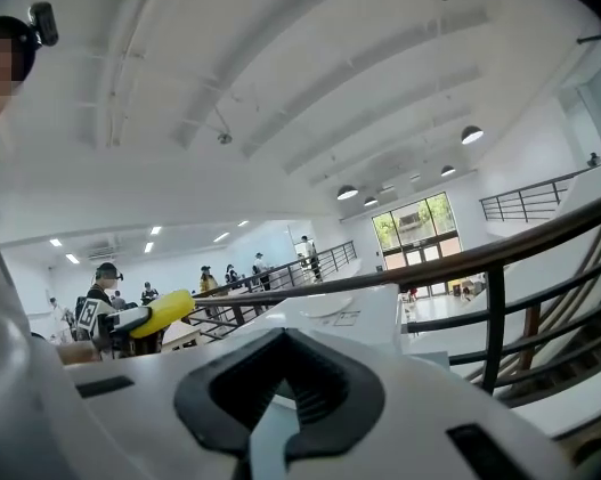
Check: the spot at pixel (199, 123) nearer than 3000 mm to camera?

yep

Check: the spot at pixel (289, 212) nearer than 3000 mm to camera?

nope

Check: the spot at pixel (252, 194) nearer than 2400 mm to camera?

nope

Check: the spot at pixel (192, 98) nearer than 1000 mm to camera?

nope

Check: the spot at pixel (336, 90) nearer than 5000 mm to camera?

yep

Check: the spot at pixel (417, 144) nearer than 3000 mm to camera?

nope

